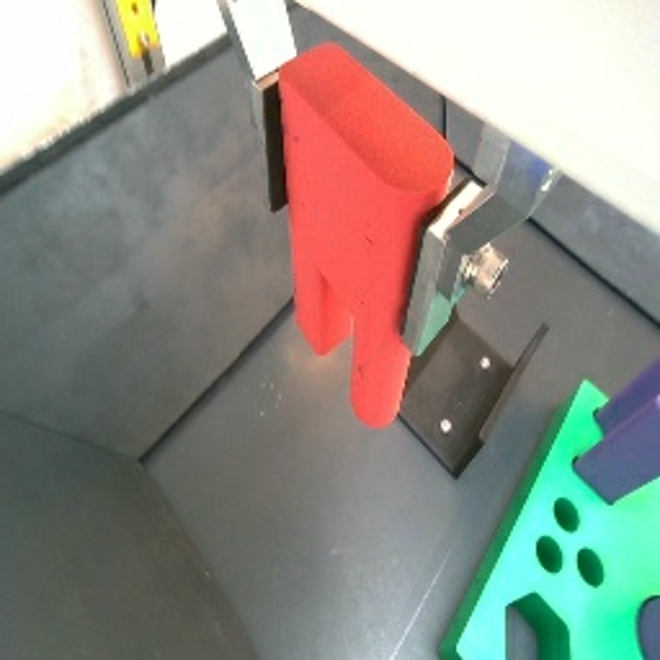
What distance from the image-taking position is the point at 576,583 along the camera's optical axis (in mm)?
310

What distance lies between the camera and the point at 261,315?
440 millimetres

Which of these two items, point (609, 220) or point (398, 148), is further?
point (609, 220)

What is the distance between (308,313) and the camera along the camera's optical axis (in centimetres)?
19.8

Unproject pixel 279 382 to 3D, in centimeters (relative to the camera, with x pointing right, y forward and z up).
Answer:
(-4.5, 42.7, -4.0)

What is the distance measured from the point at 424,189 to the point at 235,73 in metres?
0.367

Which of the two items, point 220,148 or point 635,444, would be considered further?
point 220,148

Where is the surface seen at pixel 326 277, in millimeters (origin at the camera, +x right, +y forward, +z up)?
(2, 162, 17)

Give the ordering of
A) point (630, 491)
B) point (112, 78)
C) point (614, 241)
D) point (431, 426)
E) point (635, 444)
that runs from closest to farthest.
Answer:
point (635, 444), point (630, 491), point (431, 426), point (614, 241), point (112, 78)

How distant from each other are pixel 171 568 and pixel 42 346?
0.575 feet

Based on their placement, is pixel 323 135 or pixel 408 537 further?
pixel 408 537

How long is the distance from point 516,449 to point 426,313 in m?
0.339

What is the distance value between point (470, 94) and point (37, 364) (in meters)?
0.375

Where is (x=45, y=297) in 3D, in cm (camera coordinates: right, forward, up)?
(-23.2, 33.5, 2.2)

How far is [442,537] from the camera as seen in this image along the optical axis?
36.9 cm

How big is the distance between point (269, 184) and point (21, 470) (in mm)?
271

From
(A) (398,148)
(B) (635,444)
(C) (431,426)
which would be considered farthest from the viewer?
(C) (431,426)

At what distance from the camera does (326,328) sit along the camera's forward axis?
0.197 m

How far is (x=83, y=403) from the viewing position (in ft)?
1.155

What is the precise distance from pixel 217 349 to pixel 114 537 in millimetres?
158

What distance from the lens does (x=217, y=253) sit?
41.1 cm

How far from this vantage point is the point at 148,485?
363mm

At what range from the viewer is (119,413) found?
1.208 ft
